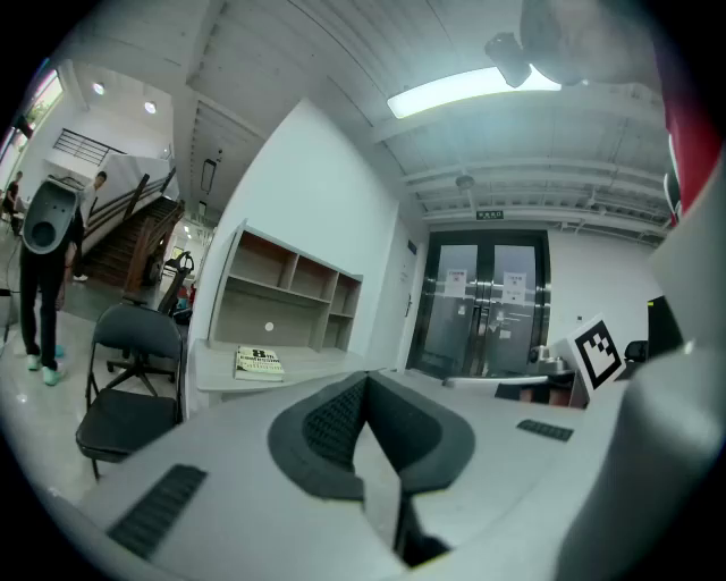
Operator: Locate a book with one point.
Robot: (259, 361)
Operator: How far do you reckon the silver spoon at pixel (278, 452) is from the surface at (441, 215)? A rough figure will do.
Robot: No silver spoon in view, so I can't say.
